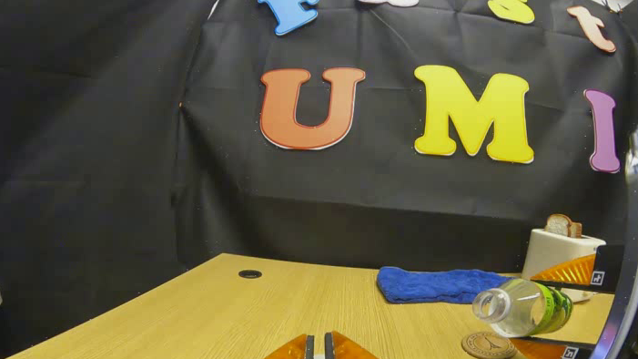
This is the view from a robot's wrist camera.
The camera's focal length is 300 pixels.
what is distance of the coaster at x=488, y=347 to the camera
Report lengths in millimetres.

280

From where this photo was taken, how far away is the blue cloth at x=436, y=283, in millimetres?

514

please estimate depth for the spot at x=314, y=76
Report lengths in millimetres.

799

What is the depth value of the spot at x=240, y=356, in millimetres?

270

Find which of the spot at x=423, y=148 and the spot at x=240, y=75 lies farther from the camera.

spot at x=240, y=75

